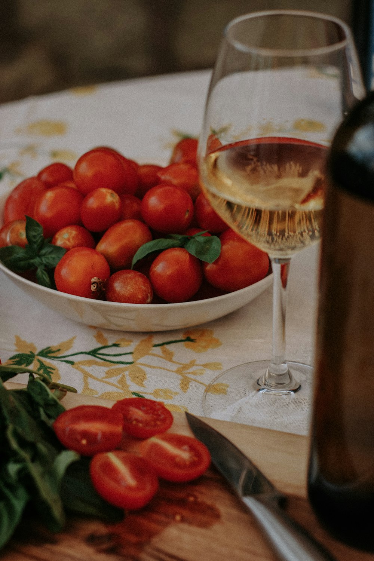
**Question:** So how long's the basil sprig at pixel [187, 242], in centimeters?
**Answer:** About 5.1 cm.

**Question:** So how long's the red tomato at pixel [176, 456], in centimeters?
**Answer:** About 3.4 cm.

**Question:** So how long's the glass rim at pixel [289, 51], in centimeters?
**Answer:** About 6.3 cm.

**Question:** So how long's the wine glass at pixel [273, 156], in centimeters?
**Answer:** About 21.0 cm.

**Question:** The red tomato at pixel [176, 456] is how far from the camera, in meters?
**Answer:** About 0.433 m.

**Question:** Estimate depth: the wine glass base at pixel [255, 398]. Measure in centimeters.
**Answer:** About 51.8 cm.

